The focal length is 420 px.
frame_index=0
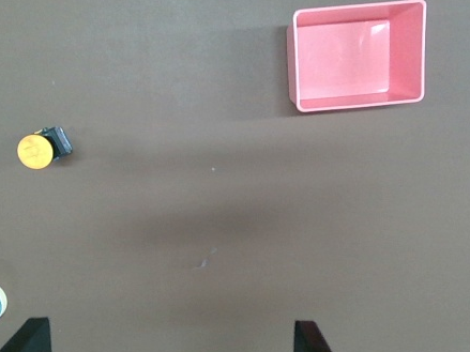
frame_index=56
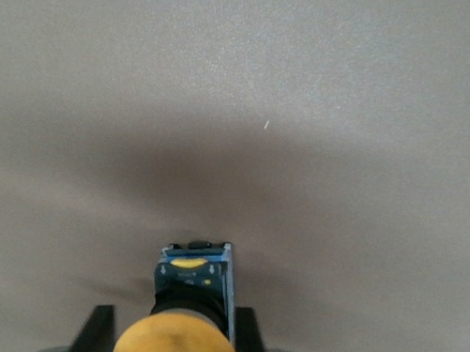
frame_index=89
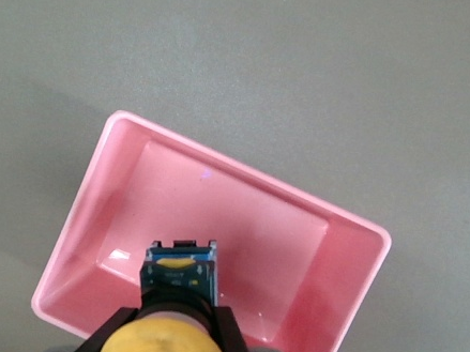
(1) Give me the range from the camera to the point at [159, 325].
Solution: Seen from the camera, the point at [159, 325] lies at a depth of 115mm.
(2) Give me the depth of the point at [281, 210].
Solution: The depth of the point at [281, 210] is 264mm.
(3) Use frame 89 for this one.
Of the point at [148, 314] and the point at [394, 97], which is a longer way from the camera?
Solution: Given the point at [148, 314] and the point at [394, 97], the farther one from the lens is the point at [394, 97].
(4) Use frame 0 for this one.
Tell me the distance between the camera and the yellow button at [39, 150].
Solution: The camera is separated from the yellow button at [39, 150] by 443mm.
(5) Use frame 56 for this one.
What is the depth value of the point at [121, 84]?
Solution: The distance from the camera to the point at [121, 84] is 179mm.
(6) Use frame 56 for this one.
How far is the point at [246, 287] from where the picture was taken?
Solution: The distance between the lens and the point at [246, 287] is 193mm.
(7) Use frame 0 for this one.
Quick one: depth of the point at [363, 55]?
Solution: From the lens, the point at [363, 55] is about 534mm away.
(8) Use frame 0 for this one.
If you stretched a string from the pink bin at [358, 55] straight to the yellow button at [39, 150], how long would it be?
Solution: The yellow button at [39, 150] lies at a distance from the pink bin at [358, 55] of about 401mm.
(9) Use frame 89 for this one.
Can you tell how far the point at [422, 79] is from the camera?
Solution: The z-distance from the camera to the point at [422, 79] is 264mm.
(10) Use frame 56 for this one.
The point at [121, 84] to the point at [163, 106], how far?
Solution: Taking depth into account, the point at [121, 84] and the point at [163, 106] are 21mm apart.
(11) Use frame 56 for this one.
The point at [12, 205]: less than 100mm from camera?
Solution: No
